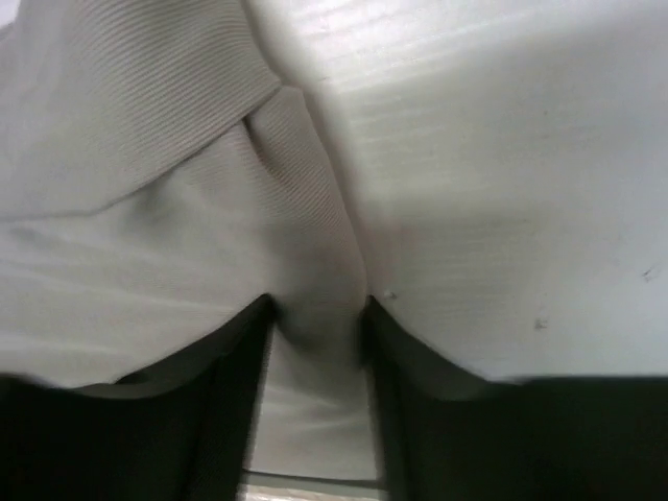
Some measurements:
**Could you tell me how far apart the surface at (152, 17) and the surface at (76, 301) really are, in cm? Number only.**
12.9

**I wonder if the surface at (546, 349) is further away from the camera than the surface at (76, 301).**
No

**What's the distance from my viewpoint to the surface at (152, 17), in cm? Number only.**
10.2

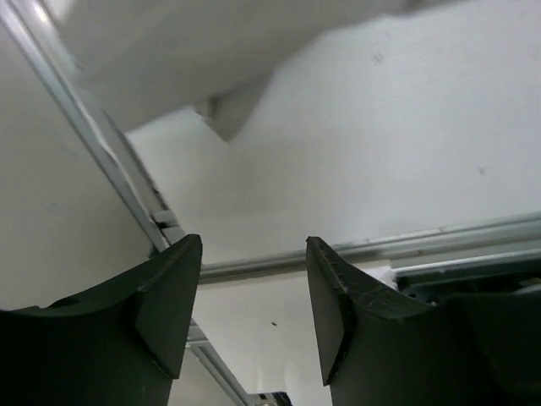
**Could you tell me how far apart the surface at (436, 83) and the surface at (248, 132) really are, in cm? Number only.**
10.8

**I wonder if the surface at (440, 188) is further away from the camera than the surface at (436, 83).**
Yes

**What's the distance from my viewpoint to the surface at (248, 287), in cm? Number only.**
29.0

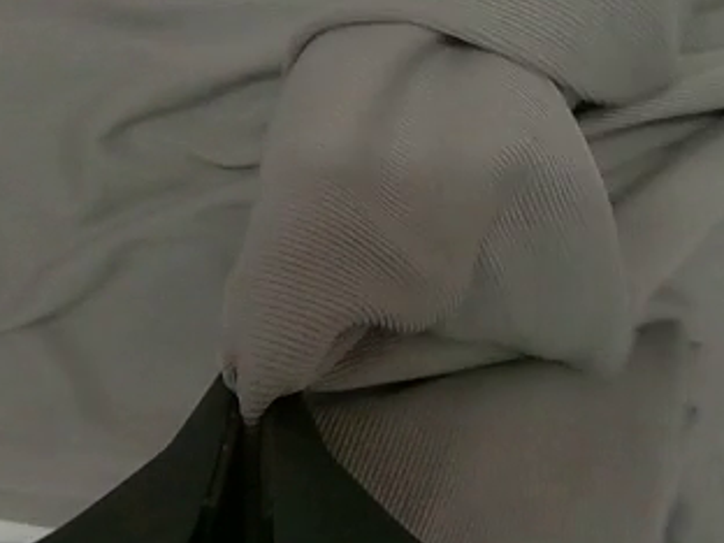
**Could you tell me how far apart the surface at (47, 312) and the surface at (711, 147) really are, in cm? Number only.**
21.5

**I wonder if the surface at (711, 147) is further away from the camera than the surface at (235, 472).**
Yes

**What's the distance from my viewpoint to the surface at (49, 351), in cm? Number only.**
31.0

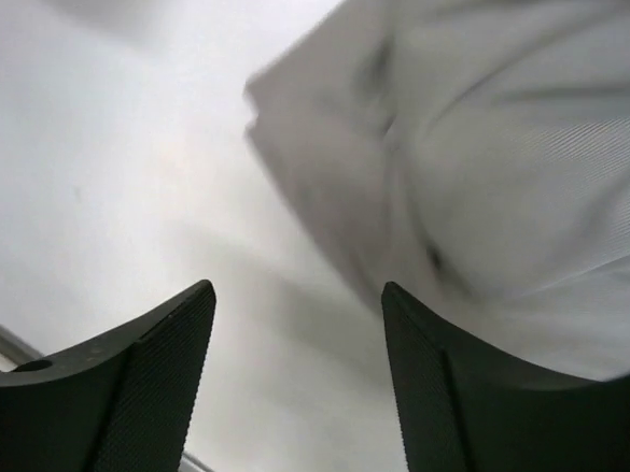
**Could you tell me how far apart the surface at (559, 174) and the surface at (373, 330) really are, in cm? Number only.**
11.1

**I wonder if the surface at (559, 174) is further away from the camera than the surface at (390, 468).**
No

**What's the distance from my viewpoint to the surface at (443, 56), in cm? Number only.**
17.7

